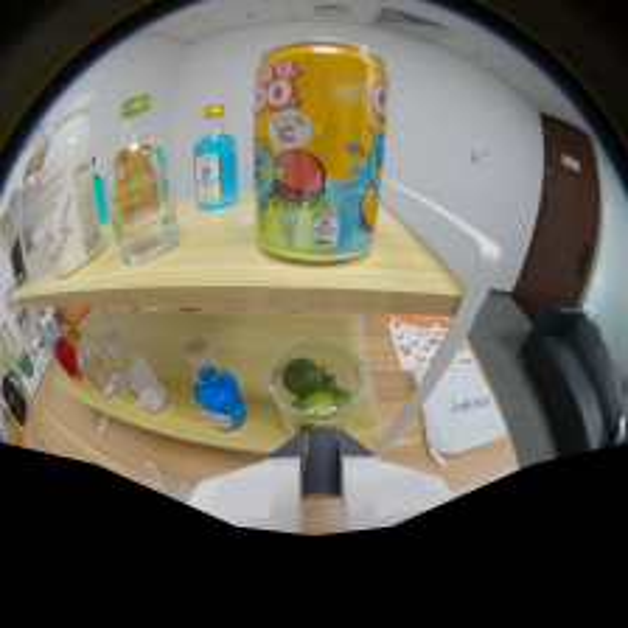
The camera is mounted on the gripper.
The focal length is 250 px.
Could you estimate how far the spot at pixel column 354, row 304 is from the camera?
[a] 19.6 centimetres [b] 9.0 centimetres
b

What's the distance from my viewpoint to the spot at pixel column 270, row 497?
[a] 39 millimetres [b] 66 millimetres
b

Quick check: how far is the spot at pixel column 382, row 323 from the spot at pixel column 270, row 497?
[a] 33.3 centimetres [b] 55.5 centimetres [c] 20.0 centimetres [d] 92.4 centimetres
b

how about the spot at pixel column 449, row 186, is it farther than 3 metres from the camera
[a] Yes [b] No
b

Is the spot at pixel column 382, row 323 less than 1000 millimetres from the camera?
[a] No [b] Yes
b

